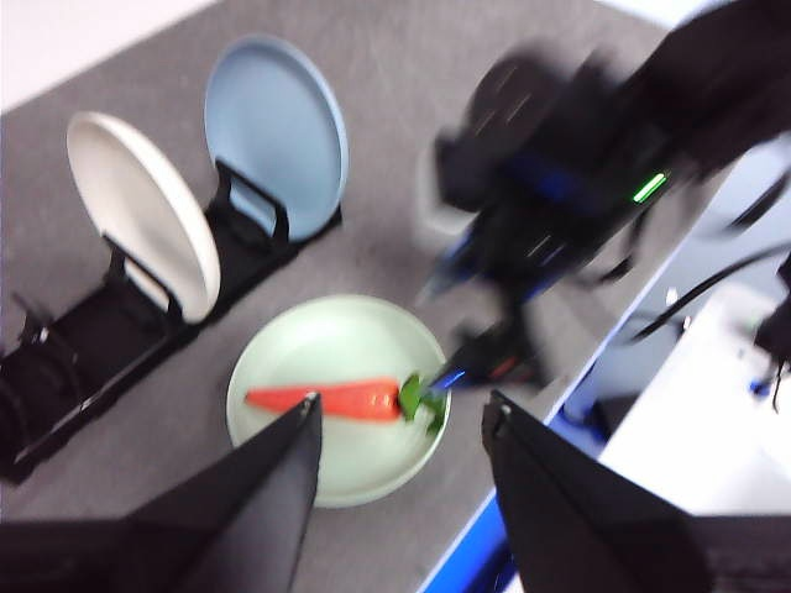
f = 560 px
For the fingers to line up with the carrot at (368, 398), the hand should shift 31mm left.
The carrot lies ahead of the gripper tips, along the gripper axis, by 313mm.
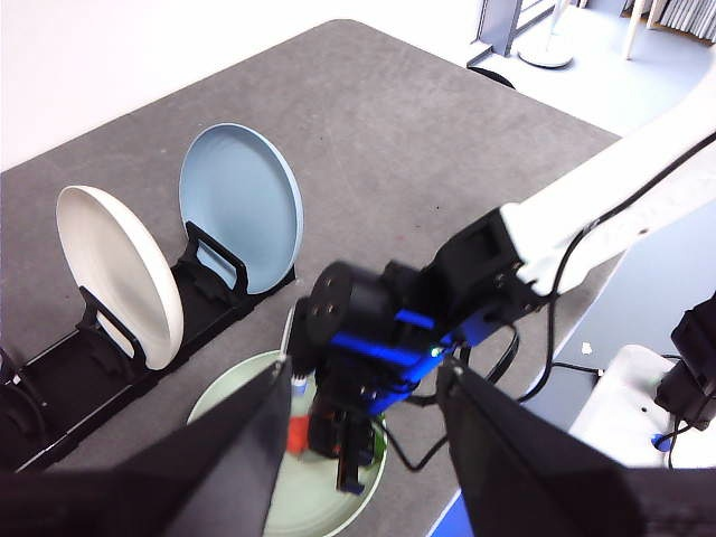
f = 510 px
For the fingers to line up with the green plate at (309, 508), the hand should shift 53mm left.
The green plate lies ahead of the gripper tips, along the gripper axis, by 254mm.
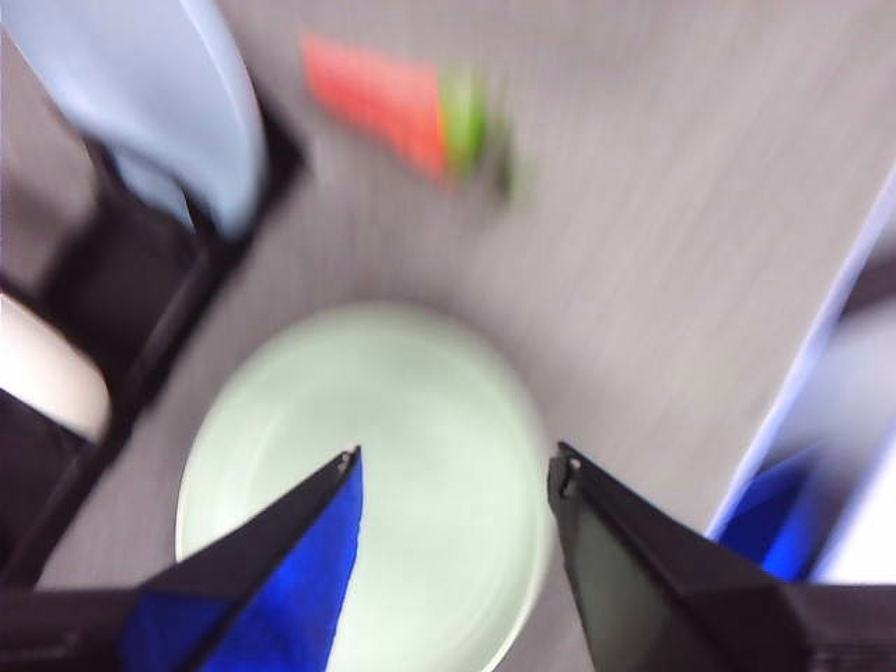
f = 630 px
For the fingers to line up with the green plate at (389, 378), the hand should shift 38mm left.
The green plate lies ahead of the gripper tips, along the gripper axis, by 210mm.
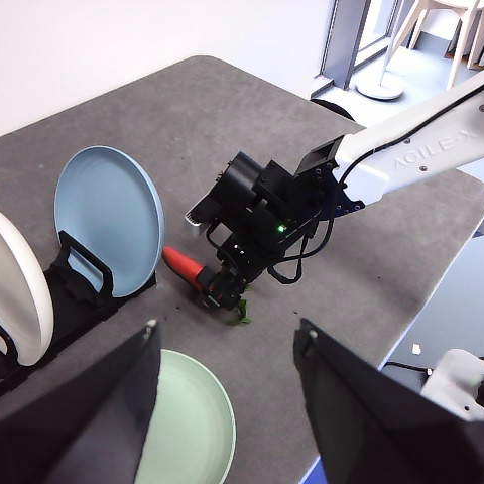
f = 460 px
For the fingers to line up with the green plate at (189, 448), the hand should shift 44mm left.
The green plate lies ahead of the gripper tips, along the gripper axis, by 277mm.
